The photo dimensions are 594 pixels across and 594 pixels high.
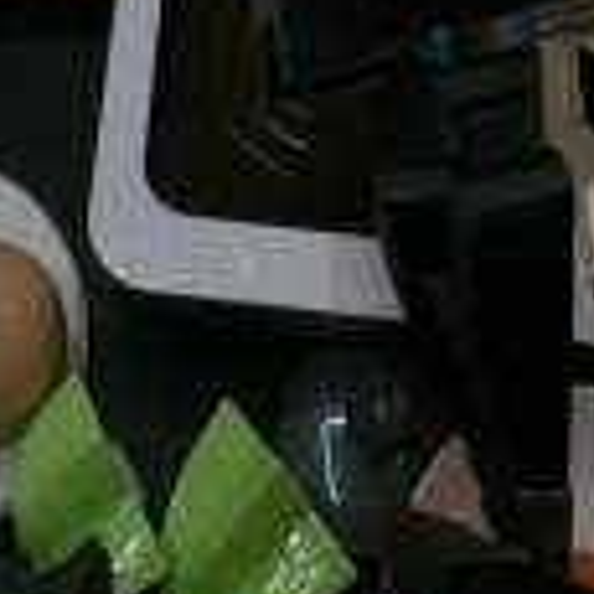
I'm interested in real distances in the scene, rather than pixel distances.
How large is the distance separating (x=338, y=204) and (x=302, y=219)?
0.033 feet

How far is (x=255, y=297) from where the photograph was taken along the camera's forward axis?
8.01 inches

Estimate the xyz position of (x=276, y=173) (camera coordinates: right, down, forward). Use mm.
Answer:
(-6, -24, 217)

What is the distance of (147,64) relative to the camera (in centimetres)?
22.1

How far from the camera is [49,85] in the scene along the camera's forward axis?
254 mm

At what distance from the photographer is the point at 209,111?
8.73 inches

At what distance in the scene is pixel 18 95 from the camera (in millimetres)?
251

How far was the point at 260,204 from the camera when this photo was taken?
0.214 meters

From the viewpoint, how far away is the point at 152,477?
209 mm

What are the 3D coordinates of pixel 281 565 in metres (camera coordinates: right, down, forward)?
(-0.004, 0.047, 0.186)

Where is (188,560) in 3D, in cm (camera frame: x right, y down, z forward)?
(-2.5, 4.5, 17.9)

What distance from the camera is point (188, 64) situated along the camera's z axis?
0.226 m

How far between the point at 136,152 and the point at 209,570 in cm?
8.4

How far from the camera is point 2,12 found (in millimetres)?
263

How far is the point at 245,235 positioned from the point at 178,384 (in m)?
0.038
